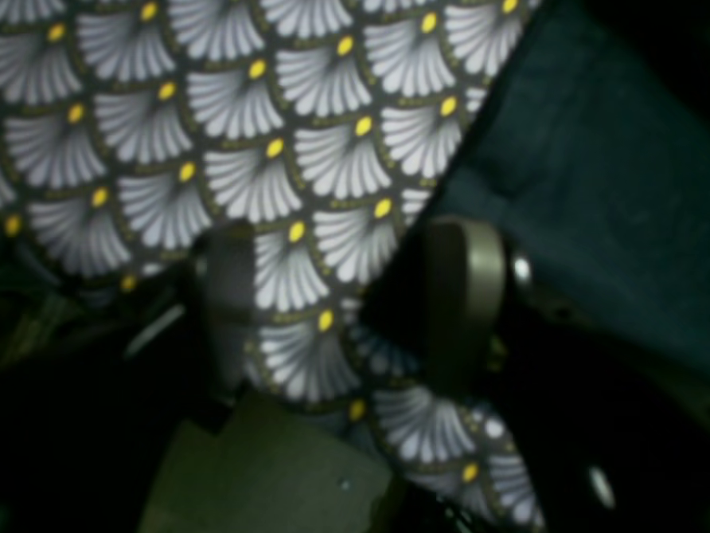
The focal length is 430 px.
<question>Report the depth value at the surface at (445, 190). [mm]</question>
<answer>Around 141 mm</answer>
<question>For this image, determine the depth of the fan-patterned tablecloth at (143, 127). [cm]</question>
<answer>Around 13.7 cm</answer>
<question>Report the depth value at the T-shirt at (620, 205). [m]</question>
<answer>Around 0.137 m</answer>
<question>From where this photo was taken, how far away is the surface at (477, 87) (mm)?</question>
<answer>Around 145 mm</answer>
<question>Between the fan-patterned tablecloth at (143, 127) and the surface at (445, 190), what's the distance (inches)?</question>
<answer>Around 3.9 in</answer>
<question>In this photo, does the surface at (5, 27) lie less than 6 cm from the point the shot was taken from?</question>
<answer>No</answer>
